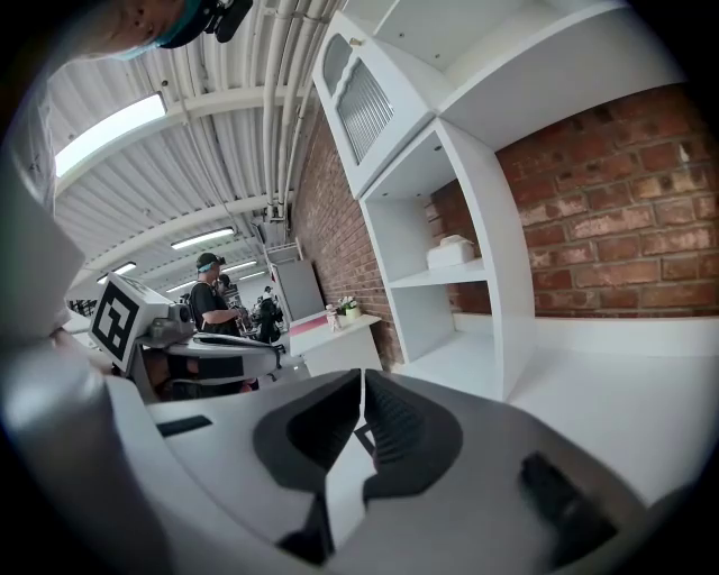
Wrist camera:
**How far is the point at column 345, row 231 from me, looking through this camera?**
4.3 ft

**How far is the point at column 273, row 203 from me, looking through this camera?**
7.8 ft

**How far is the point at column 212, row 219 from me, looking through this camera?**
7.5 ft

